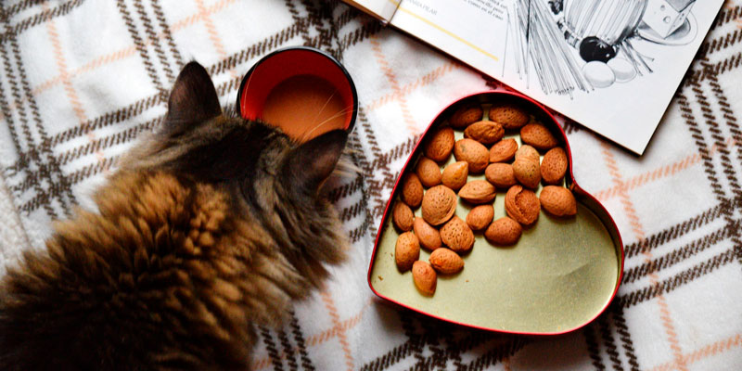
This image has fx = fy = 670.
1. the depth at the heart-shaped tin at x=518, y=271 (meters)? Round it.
Looks like 0.51 meters.
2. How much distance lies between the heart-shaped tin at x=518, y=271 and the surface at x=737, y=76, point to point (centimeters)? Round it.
Roughly 24 centimeters.
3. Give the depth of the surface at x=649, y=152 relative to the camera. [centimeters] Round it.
I'd say 54 centimeters.
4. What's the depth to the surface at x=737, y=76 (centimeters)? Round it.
Approximately 54 centimeters.
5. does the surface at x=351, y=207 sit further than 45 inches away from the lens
Nope.
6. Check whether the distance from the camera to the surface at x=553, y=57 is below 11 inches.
Nope.
